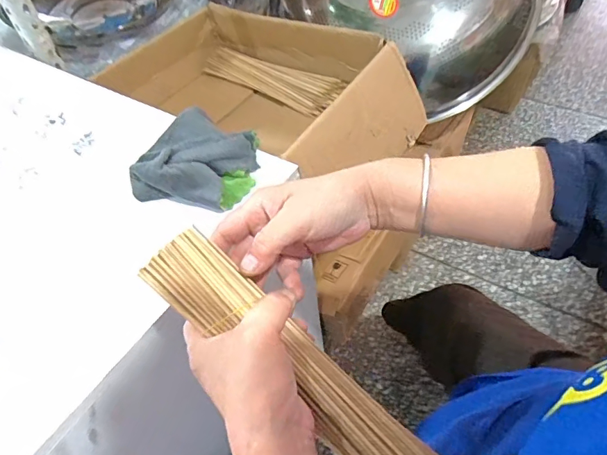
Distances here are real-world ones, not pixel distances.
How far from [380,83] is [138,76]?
0.468 m

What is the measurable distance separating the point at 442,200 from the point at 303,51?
58.2 cm

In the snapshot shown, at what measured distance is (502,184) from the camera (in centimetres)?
33.7

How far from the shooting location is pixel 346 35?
0.739m

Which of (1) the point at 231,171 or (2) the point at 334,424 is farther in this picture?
(1) the point at 231,171

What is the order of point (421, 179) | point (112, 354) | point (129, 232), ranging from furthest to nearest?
point (129, 232)
point (112, 354)
point (421, 179)

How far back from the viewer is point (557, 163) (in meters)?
0.325

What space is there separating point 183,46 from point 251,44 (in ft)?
0.448

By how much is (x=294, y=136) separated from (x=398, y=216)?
1.461 feet

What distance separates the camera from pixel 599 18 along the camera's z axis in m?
1.879

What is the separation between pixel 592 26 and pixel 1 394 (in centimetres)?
226.2

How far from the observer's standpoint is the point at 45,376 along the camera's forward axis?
1.309ft

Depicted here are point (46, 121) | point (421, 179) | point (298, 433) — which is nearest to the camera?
point (298, 433)

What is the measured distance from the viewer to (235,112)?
0.855m

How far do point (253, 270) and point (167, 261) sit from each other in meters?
0.060

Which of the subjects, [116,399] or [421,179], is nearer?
[421,179]

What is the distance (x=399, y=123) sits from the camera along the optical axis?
2.362 ft

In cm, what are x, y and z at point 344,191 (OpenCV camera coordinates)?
(3.0, -2.6, 32.9)

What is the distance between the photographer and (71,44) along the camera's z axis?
865mm

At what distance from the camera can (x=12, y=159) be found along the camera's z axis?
58.6 centimetres

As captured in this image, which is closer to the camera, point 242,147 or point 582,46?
point 242,147

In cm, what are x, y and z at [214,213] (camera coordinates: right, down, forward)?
(-9.4, -1.5, 48.4)

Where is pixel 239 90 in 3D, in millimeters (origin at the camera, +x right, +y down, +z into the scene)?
(-122, -260, 868)
